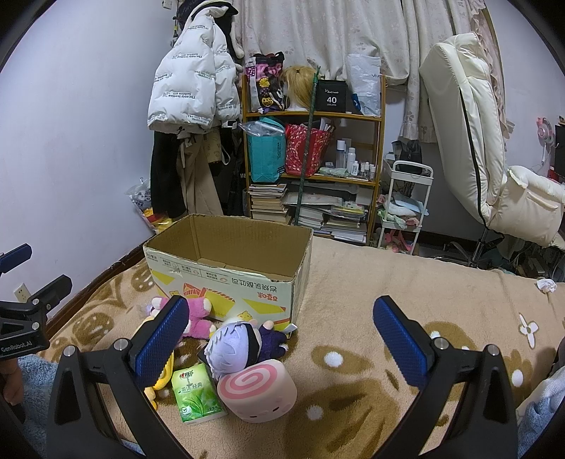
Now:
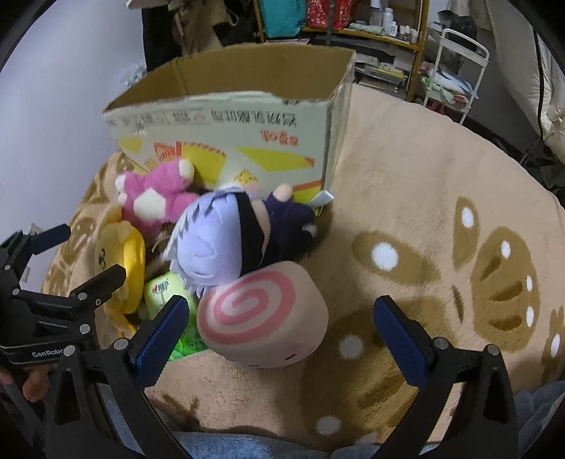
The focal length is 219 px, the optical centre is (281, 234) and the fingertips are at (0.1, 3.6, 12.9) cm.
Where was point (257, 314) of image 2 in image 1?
[256, 383]
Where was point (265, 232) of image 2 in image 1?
[259, 345]
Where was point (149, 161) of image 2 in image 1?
[175, 292]
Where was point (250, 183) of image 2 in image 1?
[247, 318]
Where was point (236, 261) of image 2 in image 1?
[244, 359]
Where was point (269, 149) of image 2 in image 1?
[261, 302]
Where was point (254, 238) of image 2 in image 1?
[254, 348]
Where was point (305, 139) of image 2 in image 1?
[281, 298]
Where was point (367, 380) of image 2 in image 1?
[330, 432]
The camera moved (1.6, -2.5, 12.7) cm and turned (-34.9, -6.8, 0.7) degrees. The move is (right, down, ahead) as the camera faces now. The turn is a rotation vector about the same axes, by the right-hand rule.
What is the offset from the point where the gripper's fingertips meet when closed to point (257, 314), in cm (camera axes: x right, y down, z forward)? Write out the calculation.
In image 1: (256, 383)
Lens distortion: too large to triangulate
Depth by eye ≈ 11.4 cm
Right of the camera ≈ -1.3 cm
Down from the camera ≈ 4.4 cm
Offset = (right, down, depth) - fingertips = (-1.3, 4.4, 11.4) - (0.1, 3.6, 12.9) = (-1.4, 0.8, -1.5) cm
Between the fingers? yes
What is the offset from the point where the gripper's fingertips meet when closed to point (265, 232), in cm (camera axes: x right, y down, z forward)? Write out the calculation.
In image 1: (259, 345)
Lens distortion: too large to triangulate
Depth by eye ≈ 13.6 cm
Right of the camera = (x - centre x) × depth / focal length = (265 - 281) × 13.6 / 219 = -1.0 cm
Down from the camera = (y - centre y) × depth / focal length = (232 - 234) × 13.6 / 219 = -0.1 cm
Offset = (right, down, depth) - fingertips = (-1.0, -0.1, 13.6) - (0.1, 3.6, 12.9) = (-1.1, -3.7, 0.7) cm
Between the fingers? no
